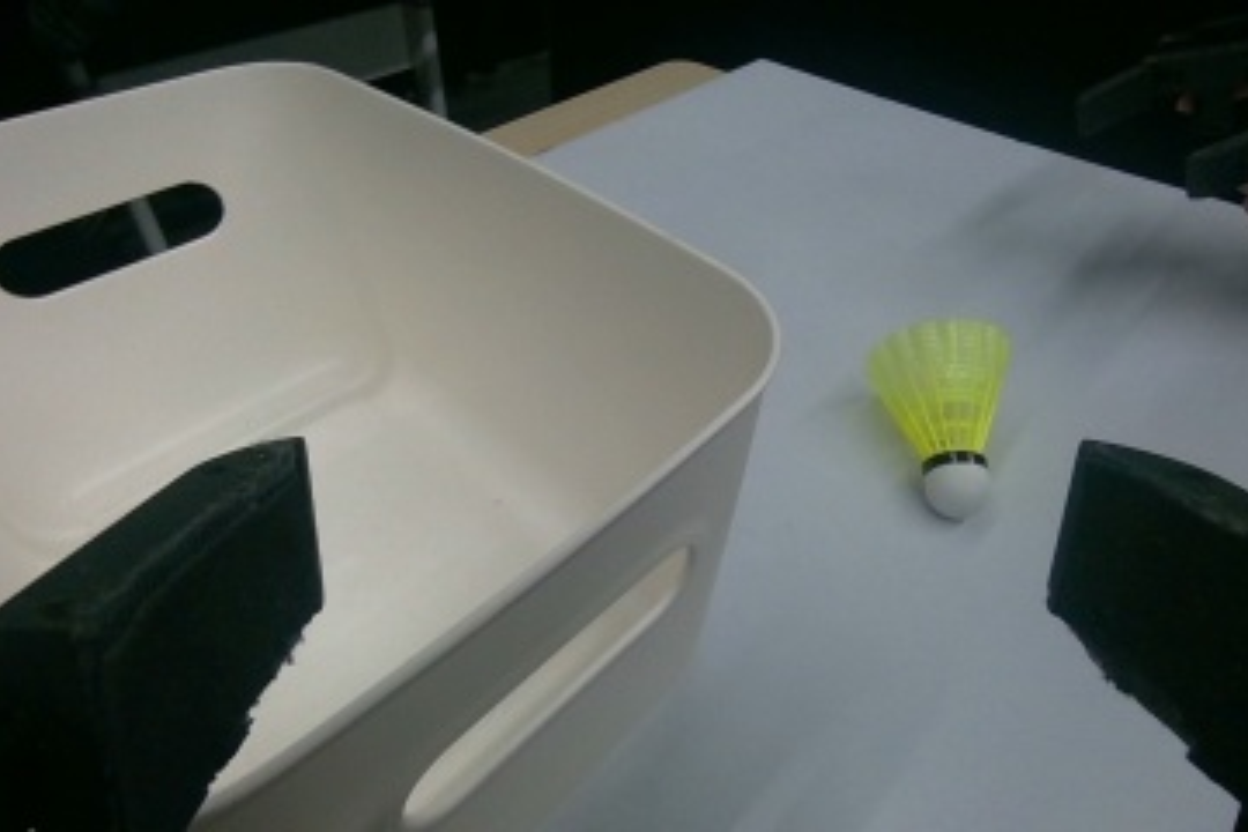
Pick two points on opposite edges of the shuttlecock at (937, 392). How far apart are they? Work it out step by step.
Real size: about 8.4 cm
Opposite edges: (937, 320), (937, 511)
Size in pixels = 511 - 320 = 191 px
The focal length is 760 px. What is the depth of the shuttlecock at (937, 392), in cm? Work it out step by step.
Depth = focal length * real size / size in pixels = 760 * 8.4 / 191 = 33.4 cm
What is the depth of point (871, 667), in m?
0.281
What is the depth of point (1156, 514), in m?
0.074
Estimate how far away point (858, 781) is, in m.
0.251
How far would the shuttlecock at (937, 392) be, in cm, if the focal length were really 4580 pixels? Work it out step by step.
Depth = focal length * real size / size in pixels = 4580 * 8.4 / 191 = 201.4 cm
